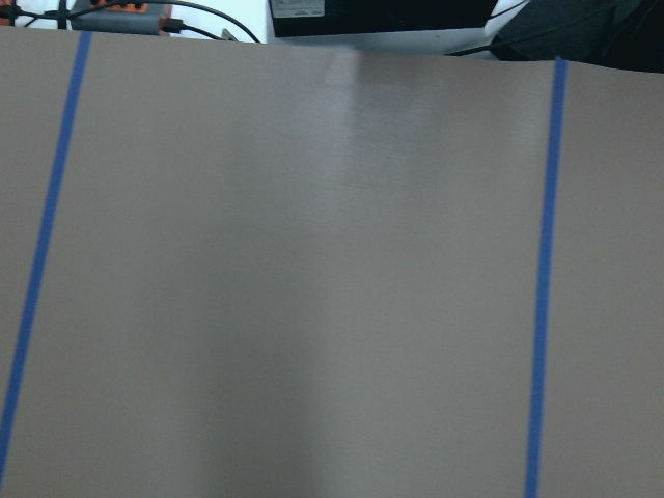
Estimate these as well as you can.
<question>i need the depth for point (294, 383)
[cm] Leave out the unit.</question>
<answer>36.7</answer>
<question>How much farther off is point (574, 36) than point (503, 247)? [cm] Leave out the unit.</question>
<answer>5.8</answer>
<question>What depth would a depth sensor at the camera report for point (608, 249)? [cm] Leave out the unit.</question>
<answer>38.1</answer>
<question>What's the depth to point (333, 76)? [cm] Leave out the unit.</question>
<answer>40.0</answer>
